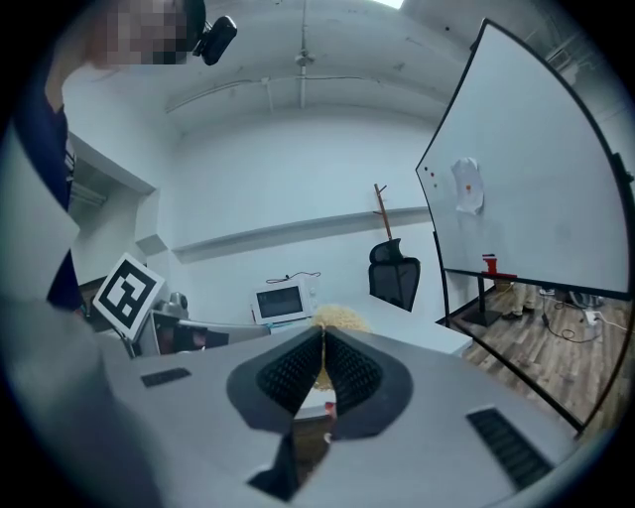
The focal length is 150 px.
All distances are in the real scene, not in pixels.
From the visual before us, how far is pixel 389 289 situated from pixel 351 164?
50.20 inches

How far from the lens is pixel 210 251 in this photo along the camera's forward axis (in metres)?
1.32

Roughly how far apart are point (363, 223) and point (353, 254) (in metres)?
0.34

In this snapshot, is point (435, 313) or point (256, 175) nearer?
point (256, 175)

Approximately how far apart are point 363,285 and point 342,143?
155.9 cm

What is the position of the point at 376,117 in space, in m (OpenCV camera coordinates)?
(0.765, -1.883, 1.580)

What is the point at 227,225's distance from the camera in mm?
1227

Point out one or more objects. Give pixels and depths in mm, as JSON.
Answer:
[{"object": "scrubber", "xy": [337, 318], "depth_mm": 113}]

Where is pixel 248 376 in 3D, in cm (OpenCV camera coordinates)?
(-2.7, 4.6, 4.3)

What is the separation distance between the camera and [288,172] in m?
1.34

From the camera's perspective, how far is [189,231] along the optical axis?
118.3 cm

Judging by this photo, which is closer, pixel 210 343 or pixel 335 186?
pixel 210 343

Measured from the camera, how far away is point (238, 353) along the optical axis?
5.7 centimetres

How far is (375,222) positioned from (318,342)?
5.161ft

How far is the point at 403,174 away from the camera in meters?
1.47

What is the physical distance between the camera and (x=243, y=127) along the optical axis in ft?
4.46

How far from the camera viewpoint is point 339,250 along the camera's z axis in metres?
1.44

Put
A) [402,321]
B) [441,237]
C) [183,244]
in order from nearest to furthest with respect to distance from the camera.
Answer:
1. [402,321]
2. [441,237]
3. [183,244]
